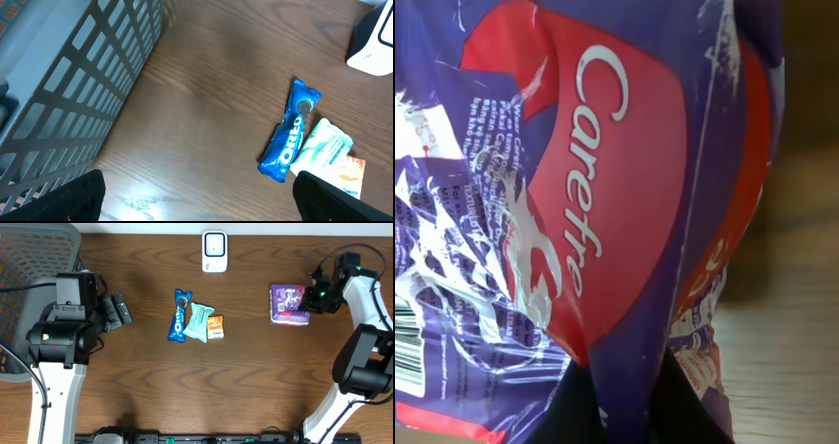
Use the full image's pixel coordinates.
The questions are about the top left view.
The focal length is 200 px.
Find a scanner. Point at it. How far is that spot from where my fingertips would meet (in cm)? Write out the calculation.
Where the fingertips would meet: pixel (195, 181), depth ~ 9.5 cm
Scanner: pixel (371, 43), depth ~ 36.4 cm
Ahead = object depth - fingertip depth = 36.4 - 9.5 = 26.9 cm
Right of the fingertips ~ 32.2 cm
Down from the fingertips ~ -15.8 cm
Total distance = sqrt(ahead**2 + right**2 + down**2) = sqrt(26.9**2 + 32.2**2 + (-15.8)**2) = 44.8 cm
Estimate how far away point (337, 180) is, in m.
0.35
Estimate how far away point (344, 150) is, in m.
0.35
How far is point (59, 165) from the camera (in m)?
0.23
